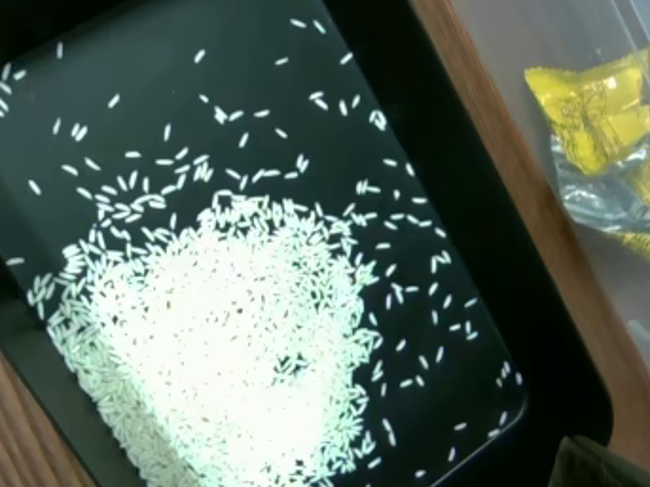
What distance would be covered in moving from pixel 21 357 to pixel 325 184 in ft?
0.45

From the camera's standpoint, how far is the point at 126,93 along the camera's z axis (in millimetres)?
233

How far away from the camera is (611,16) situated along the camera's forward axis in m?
0.21

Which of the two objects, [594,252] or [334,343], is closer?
[334,343]

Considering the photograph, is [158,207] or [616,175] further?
[616,175]

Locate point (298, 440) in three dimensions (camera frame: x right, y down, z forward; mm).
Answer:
(-12, 83, 260)

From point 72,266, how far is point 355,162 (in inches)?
4.88

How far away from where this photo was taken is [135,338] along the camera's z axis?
0.23 meters

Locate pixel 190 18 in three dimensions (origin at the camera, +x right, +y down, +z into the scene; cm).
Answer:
(-5.4, -9.0, 24.2)

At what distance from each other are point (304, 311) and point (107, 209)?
0.297 ft

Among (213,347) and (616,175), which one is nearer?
(213,347)

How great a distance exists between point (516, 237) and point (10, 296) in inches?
7.80

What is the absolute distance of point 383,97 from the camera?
0.27 meters

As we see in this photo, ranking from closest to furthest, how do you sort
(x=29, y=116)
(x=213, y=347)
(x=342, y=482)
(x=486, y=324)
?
(x=29, y=116) < (x=213, y=347) < (x=342, y=482) < (x=486, y=324)

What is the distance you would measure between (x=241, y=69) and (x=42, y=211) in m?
0.10

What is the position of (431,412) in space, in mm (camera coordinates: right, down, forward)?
(47, 76, 283)

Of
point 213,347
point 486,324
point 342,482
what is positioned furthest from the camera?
point 486,324

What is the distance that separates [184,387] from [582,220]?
19.7 cm

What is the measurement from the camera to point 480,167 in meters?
0.25

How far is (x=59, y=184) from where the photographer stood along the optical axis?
8.87 inches

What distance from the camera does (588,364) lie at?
26.5 centimetres

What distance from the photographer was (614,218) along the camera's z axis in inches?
11.27

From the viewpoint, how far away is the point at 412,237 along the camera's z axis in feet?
0.91
